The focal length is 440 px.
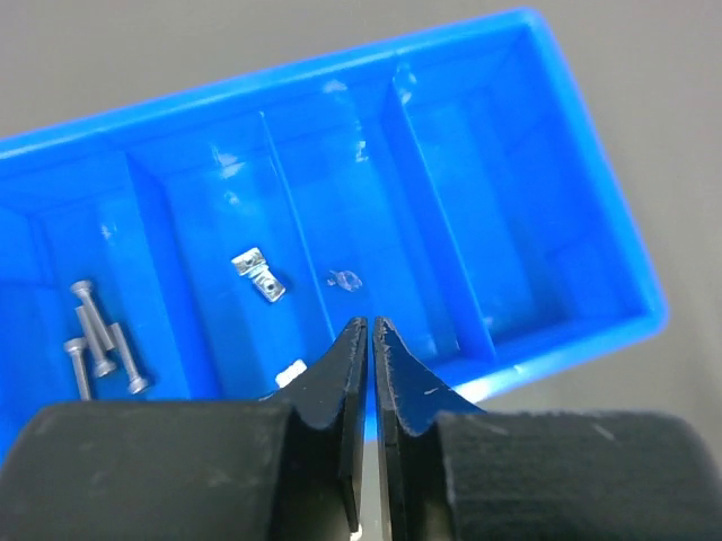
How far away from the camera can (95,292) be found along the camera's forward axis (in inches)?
11.37

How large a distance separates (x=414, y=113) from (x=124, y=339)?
25.3cm

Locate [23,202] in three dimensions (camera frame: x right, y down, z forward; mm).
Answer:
(-206, -41, 261)

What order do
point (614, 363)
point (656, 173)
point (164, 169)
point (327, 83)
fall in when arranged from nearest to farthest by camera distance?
point (327, 83), point (164, 169), point (614, 363), point (656, 173)

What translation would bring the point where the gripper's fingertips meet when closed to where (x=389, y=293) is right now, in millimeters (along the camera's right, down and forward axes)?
(15, -4, 155)

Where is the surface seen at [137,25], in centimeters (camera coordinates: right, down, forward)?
(-17.3, -18.5, 32.7)

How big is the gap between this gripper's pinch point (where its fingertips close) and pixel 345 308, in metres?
0.152

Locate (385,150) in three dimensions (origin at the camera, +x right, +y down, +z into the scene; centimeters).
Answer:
(1.3, -8.8, 32.0)

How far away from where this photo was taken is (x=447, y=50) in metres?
0.260

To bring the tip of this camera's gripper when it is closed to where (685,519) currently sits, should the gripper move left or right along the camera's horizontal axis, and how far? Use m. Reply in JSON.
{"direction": "right", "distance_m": 0.020}

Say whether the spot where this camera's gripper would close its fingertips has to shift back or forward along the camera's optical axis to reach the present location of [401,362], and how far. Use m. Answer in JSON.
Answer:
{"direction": "back", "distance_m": 0.048}

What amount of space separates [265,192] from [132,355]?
139mm

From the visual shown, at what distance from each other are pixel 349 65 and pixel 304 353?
0.179 meters

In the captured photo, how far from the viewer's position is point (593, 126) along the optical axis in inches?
13.47

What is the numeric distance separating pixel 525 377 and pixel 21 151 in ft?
0.924

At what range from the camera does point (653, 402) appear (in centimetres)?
31.0

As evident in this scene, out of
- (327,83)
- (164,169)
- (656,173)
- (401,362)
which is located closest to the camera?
(401,362)

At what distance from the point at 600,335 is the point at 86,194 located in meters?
0.317

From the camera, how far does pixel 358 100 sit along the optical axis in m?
0.285

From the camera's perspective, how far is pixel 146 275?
29.3 centimetres

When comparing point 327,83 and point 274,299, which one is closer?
point 327,83

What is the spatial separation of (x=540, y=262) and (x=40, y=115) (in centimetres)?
37.2

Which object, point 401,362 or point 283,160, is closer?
point 401,362

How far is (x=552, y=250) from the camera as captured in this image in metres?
0.303

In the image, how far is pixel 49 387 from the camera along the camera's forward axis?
260 millimetres

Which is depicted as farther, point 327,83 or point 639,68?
point 639,68

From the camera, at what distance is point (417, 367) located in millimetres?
98
